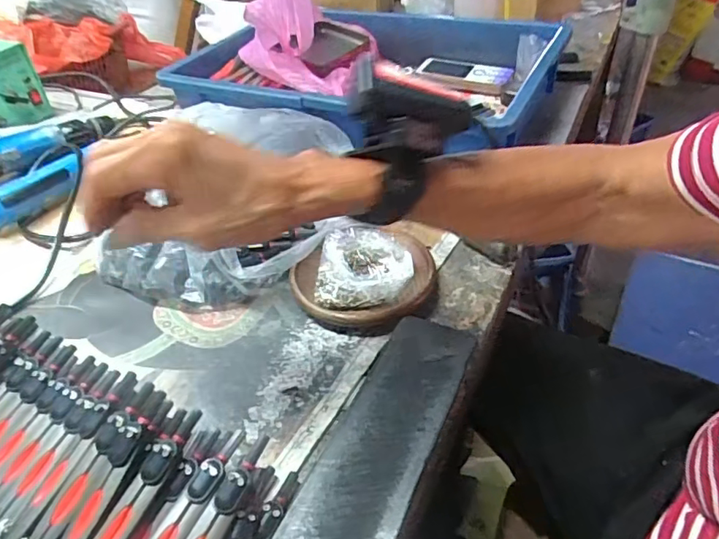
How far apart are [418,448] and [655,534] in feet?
0.511

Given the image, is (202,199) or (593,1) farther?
(593,1)

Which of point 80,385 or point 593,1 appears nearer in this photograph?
point 80,385

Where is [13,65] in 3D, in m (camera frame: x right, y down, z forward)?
(-0.435, -0.257, 0.681)

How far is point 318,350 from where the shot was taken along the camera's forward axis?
0.395m

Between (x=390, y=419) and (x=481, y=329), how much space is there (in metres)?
0.107

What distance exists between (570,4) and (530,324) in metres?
0.617

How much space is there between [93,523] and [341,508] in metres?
0.127

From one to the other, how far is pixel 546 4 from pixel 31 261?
0.798 metres

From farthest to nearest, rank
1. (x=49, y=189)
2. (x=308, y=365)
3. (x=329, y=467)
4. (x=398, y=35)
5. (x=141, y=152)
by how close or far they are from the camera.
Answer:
(x=398, y=35), (x=49, y=189), (x=308, y=365), (x=329, y=467), (x=141, y=152)

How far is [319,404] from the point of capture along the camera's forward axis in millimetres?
361

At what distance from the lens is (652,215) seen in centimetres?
32.0

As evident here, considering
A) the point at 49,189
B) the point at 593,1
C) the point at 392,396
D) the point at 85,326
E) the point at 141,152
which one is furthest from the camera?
the point at 593,1

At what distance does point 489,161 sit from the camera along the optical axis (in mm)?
328

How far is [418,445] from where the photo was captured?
12.53 inches

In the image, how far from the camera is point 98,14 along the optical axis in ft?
3.383

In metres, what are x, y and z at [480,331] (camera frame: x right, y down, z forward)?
(0.090, 0.046, 0.397)

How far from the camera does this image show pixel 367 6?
38.76 inches

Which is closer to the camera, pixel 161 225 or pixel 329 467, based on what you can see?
pixel 161 225

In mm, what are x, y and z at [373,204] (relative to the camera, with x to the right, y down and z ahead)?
(8, -36, 301)

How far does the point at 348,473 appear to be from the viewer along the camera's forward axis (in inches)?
12.18

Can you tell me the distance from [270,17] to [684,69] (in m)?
1.895

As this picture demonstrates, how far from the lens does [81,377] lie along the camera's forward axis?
0.345m
